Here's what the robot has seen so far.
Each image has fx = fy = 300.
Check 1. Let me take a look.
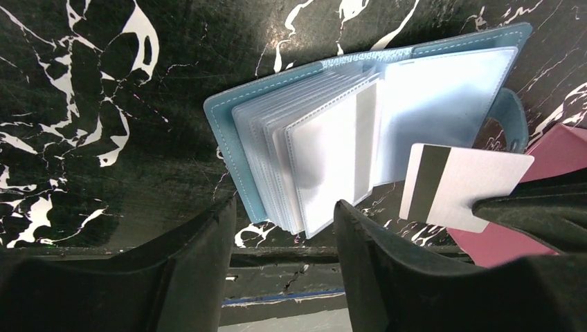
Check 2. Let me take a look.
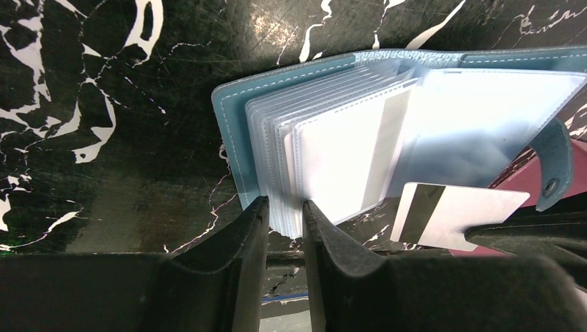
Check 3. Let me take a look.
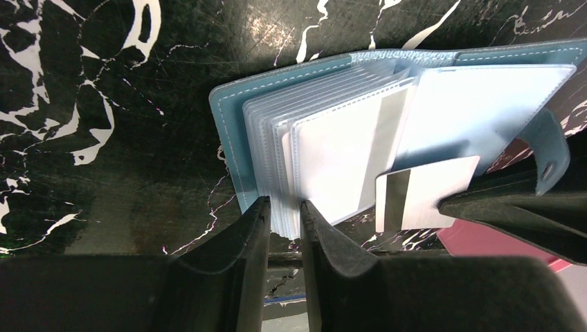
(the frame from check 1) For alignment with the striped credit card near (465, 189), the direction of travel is right.
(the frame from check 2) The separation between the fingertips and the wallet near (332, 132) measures 51 millimetres.
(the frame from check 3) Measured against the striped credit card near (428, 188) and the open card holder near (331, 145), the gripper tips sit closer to the open card holder.
